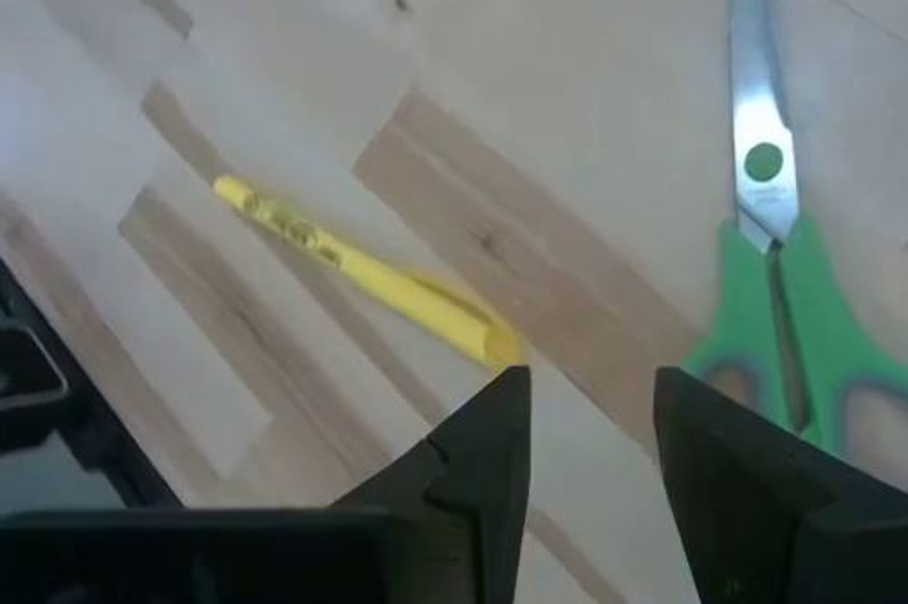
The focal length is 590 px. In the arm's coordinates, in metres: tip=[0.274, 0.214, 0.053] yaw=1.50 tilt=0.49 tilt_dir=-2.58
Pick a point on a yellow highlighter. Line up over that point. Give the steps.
Yellow highlighter: at (457, 318)
Where the gripper would land: (643, 356)
Gap right in the picture ~ -0.057 m
Gap up in the picture ~ 0.011 m
Picture right, in the arm's axes = (cos(yaw), sin(yaw)) = (cos(1.50), sin(1.50)) = (0.071, 0.997)
Picture up, in the arm's axes = (-sin(yaw), cos(yaw)) = (-0.997, 0.071)
Move = gap right * picture right + gap up * picture up = -0.057 * (0.071, 0.997) + 0.011 * (-0.997, 0.071) = (-0.015, -0.056) m
New position = tip + move = (0.274, 0.214) + (-0.015, -0.056) = (0.259, 0.158) m
Distance to move = sqrt((-0.015)**2 + (-0.056)**2) = 0.058 m
Lined up before the move (within 0.02 m)? 0.058 >= 0.02, so no
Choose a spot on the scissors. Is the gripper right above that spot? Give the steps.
Scissors: at (786, 329)
Where the gripper would land: (643, 356)
Gap right in the picture ~ 0.040 m
Gap up in the picture ~ 0.009 m
Picture right, in the arm's axes = (cos(yaw), sin(yaw)) = (cos(1.50), sin(1.50)) = (0.071, 0.997)
Picture up, in the arm's axes = (-sin(yaw), cos(yaw)) = (-0.997, 0.071)
Move = gap right * picture right + gap up * picture up = 0.040 * (0.071, 0.997) + 0.009 * (-0.997, 0.071) = (-0.006, 0.041) m
New position = tip + move = (0.274, 0.214) + (-0.006, 0.041) = (0.268, 0.255) m
Distance to move = sqrt((-0.006)**2 + 0.041**2) = 0.041 m
Lined up (within 0.02 m)? 0.041 >= 0.02, so no
